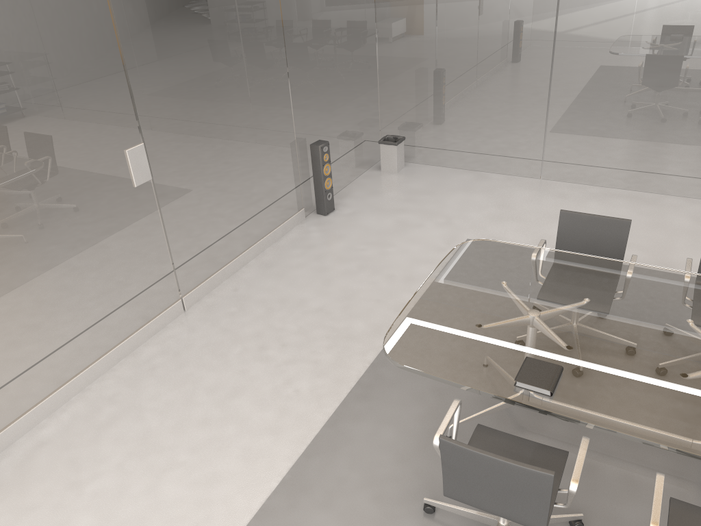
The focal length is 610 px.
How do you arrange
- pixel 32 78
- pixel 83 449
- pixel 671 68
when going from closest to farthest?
pixel 32 78, pixel 83 449, pixel 671 68

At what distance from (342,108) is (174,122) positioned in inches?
93.0

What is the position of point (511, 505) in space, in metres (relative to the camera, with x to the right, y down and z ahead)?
(0.61, 0.92, 2.30)

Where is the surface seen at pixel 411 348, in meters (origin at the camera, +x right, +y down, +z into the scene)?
(0.29, 0.40, 2.86)

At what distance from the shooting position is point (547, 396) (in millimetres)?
2526

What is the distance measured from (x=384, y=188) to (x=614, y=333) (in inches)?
150

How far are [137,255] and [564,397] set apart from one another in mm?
2853

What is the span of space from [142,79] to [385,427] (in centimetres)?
260

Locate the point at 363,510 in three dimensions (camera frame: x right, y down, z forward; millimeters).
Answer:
(61, 1201, 2946)

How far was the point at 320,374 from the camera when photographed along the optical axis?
152 inches

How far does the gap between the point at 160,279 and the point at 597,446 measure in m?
3.00

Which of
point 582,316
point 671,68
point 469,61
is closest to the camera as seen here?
point 582,316

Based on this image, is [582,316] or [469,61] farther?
[469,61]

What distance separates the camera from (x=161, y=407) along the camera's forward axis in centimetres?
368

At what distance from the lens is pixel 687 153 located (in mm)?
5559

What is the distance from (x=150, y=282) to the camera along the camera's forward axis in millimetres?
4228

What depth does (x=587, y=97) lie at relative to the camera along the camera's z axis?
5750 mm

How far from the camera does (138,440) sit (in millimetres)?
3458

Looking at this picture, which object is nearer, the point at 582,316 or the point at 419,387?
the point at 582,316

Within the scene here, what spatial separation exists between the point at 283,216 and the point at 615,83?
3277 mm

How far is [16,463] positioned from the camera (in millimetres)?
3362

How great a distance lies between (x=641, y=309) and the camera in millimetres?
3015

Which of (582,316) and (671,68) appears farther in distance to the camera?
(671,68)
